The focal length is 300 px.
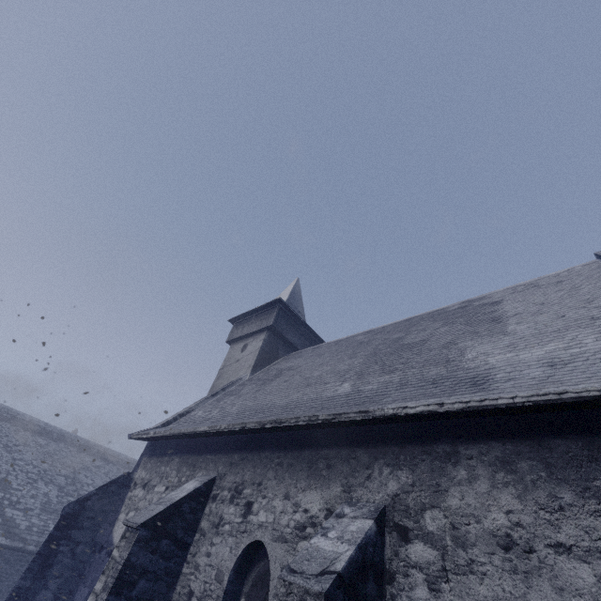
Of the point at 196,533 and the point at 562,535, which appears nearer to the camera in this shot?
the point at 562,535

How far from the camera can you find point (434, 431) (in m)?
4.40

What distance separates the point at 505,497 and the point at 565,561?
64cm

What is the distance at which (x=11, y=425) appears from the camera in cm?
2069

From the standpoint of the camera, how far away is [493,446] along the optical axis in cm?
381

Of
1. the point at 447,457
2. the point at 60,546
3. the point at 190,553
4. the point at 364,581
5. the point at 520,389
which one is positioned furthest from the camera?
the point at 60,546

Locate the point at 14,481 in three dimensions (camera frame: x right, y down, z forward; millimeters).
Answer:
(-16994, 10744, 17859)

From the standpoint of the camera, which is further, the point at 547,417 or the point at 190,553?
the point at 190,553

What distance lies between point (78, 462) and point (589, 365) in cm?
2935

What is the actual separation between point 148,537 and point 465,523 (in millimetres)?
5504

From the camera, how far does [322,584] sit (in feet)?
10.2

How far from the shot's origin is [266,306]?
16656 mm

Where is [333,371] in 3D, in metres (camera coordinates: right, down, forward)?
(0.97, 2.06, 8.72)

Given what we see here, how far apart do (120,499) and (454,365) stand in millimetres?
10071

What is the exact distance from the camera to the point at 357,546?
353cm

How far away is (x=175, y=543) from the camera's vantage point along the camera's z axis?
5.89 meters

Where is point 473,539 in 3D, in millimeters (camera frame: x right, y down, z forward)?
(1948, 2687, 3379)

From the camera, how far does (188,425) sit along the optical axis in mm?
8867

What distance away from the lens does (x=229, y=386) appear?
12.9 m

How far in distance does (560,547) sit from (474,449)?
44.2 inches

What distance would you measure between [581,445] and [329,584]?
3091mm

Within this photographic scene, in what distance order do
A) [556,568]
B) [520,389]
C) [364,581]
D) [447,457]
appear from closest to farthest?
[556,568] → [364,581] → [520,389] → [447,457]

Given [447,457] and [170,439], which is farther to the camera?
[170,439]
